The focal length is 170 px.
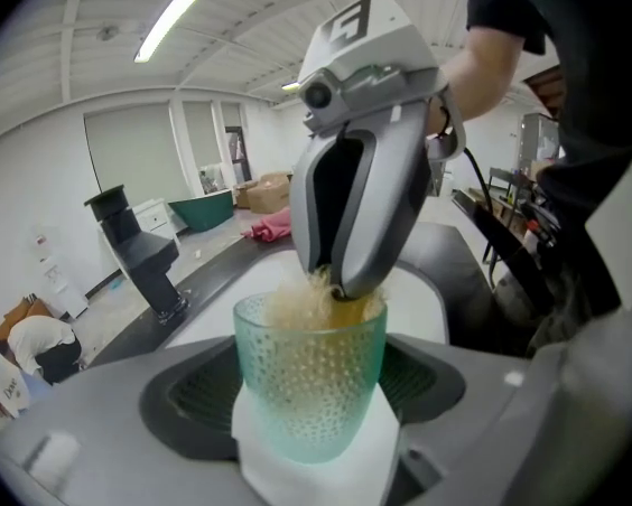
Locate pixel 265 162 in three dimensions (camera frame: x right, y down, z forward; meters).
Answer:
(-1.417, -2.561, 4.327)

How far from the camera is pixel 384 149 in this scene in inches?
3.04

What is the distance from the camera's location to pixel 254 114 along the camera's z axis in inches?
140.98

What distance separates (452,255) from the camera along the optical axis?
10.41 inches

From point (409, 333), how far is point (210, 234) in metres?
2.950

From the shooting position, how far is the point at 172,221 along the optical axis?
92.67 inches

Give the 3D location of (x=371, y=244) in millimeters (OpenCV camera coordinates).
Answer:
(25, -4, 74)

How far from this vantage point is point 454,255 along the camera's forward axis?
0.264 metres

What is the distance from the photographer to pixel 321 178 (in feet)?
0.354

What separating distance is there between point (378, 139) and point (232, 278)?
269 millimetres

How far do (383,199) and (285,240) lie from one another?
298 millimetres

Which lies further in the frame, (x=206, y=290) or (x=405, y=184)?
(x=206, y=290)

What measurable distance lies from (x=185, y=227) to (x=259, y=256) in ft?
10.709

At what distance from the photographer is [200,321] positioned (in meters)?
0.200

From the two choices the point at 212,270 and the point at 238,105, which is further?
the point at 238,105

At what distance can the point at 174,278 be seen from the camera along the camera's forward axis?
1.538 metres

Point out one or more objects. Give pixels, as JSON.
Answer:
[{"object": "green cup", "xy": [310, 357]}, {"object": "tan scrubber", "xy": [308, 306]}]
